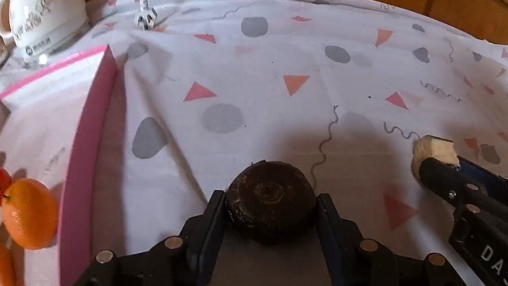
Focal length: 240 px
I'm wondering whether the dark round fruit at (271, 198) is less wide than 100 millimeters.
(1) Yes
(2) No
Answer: 1
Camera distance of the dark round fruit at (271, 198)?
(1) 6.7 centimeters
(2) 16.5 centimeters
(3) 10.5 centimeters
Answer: 3
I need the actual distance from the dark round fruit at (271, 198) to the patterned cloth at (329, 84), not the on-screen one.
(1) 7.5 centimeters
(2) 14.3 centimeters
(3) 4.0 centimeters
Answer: 2
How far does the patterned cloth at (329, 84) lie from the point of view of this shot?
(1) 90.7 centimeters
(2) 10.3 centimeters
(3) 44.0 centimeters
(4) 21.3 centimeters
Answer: 4
